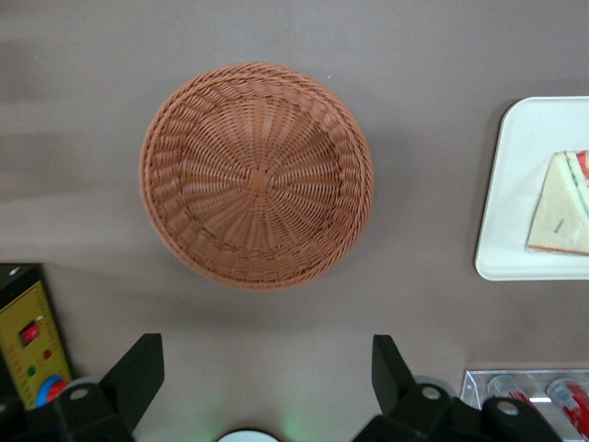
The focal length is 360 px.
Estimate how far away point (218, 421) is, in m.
0.680
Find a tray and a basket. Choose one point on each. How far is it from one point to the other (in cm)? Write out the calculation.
Tray: pixel (540, 126), depth ≈ 46.8 cm
Basket: pixel (256, 163), depth ≈ 48.1 cm
Offset across the image ≈ 37.9 cm
Depth offset = 48.1 − 46.8 = 1.3 cm
Distance = √(offset across the image² + depth offset²) = √(37.9² + 1.3²) = 37.9 cm
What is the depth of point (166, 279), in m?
0.563
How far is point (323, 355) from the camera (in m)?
0.618
